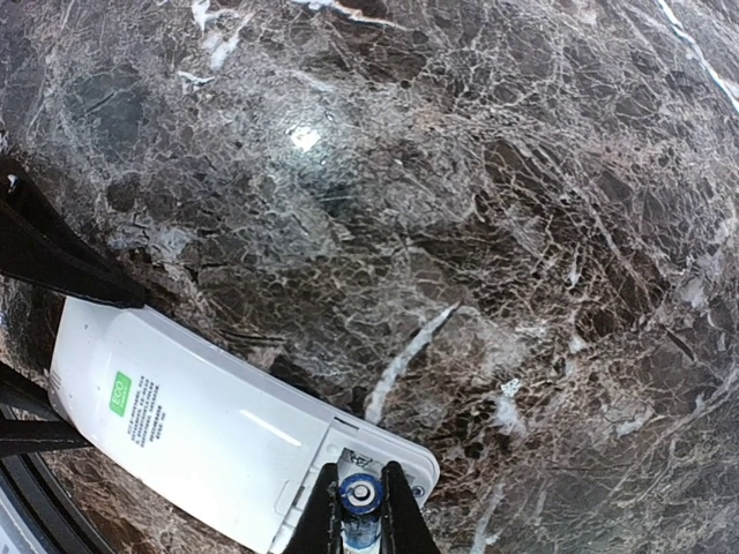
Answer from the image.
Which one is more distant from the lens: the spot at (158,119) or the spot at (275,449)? spot at (158,119)
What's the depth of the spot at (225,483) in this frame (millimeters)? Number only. 103
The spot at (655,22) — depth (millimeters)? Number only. 107
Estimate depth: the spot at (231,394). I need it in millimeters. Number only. 104
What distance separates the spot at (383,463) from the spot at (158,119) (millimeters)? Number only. 143
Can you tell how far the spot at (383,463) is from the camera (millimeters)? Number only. 102
